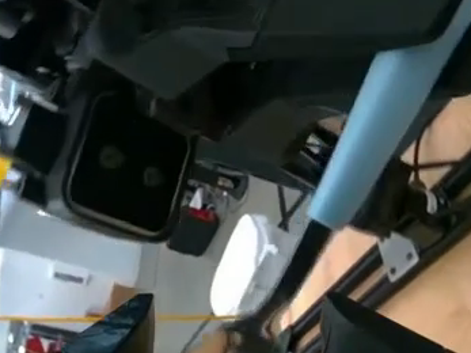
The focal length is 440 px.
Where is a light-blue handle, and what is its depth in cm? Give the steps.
Location: (406, 69)
Endpoints: (365, 79), (419, 111)
Apparent size = √((419 - 365)² + (111 - 79)²) = 63 px
Actual size ≈ 1.3 cm
Distance from the camera = focal length · actual size / apparent size = 440 · 1.3 / 63 = 9.1 cm
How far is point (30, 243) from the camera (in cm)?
486.9
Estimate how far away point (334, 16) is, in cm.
8.5
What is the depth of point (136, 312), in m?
0.087
